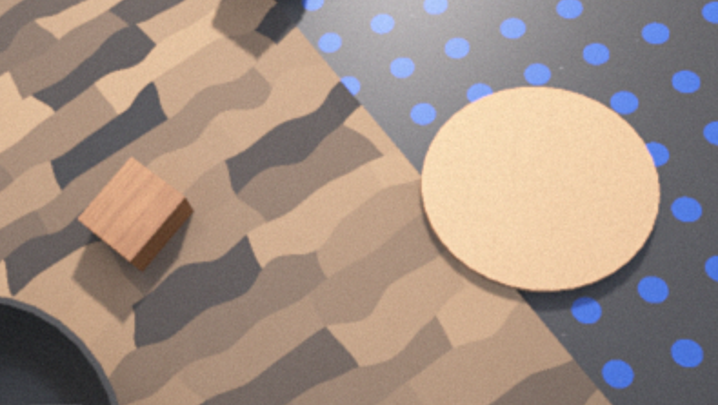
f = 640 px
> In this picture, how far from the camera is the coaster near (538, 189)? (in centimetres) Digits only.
31.5
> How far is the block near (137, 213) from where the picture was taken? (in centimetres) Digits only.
29.3
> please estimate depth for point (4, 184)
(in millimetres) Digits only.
318
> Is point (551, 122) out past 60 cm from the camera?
No
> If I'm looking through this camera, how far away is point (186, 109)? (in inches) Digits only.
13.2
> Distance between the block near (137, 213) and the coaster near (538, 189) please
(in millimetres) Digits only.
184
